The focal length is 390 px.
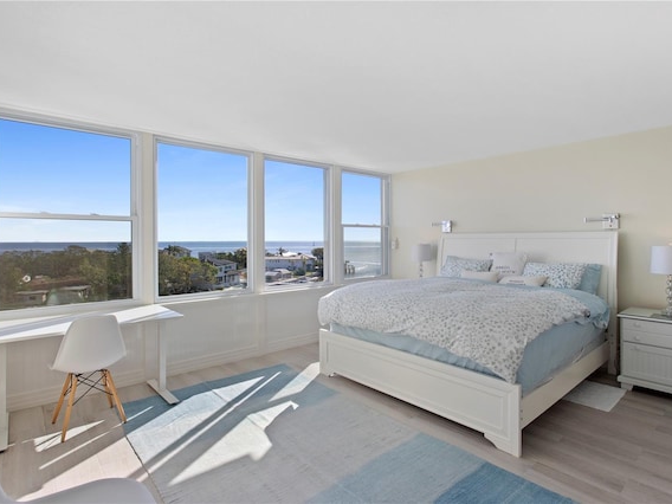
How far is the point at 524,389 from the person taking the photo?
7.94ft

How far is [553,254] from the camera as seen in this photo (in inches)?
167

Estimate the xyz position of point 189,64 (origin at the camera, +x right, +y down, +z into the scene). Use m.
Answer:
(-0.88, -1.13, 2.35)

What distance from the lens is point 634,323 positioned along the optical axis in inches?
130

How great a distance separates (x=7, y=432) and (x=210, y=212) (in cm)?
248

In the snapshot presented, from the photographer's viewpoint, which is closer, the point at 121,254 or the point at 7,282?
the point at 7,282

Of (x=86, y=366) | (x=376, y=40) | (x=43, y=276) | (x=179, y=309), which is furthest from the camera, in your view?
(x=179, y=309)

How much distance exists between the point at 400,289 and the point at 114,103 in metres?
2.84

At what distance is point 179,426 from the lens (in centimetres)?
279

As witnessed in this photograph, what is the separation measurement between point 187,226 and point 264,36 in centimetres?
258

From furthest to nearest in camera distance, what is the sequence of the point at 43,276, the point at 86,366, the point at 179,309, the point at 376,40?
the point at 179,309 → the point at 43,276 → the point at 86,366 → the point at 376,40

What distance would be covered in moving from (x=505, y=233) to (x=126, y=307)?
4.26 metres

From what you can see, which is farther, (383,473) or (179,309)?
(179,309)

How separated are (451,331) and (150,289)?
2.86 m

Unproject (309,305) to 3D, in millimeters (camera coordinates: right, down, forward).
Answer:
(-345, 707, 5091)

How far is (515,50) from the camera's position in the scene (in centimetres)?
214

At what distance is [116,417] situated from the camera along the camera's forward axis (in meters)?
2.97

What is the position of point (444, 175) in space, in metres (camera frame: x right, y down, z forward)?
(1.54, -1.08, 5.44)

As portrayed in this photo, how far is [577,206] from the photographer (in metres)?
4.14

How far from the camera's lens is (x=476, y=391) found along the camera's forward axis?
2544 mm

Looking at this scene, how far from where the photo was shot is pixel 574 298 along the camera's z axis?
3129 millimetres

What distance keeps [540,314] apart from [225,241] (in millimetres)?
3244

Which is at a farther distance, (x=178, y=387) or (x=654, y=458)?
(x=178, y=387)
